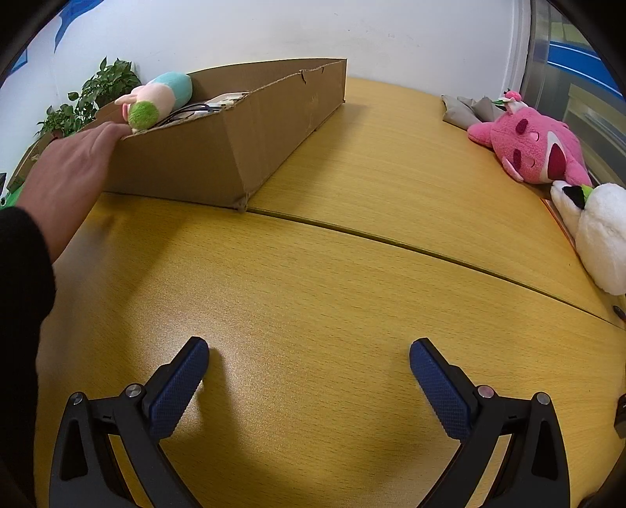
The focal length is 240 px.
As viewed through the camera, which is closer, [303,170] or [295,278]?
[295,278]

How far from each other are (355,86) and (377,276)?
547 millimetres

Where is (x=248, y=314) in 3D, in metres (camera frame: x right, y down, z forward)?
(-0.032, 0.026, 0.125)

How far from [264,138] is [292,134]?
0.054 metres

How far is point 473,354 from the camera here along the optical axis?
107 mm

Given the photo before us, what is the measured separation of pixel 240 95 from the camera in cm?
32.5

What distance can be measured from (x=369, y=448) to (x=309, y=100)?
0.938ft

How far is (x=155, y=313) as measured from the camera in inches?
4.85

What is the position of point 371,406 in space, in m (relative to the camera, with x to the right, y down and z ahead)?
(0.029, 0.065, 0.096)

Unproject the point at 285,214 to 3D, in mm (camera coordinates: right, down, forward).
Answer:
(-17, -38, 171)

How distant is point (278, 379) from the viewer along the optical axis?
10.5 cm

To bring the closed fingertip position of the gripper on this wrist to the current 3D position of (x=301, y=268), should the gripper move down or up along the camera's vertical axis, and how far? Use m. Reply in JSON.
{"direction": "up", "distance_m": 0.036}

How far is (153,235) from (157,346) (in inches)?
3.78

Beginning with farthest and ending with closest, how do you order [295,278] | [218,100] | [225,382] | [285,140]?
[218,100] → [285,140] → [295,278] → [225,382]

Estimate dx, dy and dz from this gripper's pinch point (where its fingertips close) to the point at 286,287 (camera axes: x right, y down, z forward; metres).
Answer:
(-0.013, -0.025, 0.006)

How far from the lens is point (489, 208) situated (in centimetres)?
18.4

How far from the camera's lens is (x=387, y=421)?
0.299ft

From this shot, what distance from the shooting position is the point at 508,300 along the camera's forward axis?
0.412 feet

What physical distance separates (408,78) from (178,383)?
2.746ft

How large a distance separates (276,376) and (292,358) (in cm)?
1.2

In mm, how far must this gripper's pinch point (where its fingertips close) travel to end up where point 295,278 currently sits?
33

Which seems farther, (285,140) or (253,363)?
(285,140)

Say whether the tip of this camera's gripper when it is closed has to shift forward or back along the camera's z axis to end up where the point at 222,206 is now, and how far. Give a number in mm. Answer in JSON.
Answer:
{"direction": "forward", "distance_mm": 49}

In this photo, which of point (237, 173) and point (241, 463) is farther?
point (237, 173)

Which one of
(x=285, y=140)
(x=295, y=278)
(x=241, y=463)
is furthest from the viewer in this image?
(x=285, y=140)

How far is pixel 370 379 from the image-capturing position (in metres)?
0.104

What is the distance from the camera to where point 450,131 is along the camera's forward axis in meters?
0.299
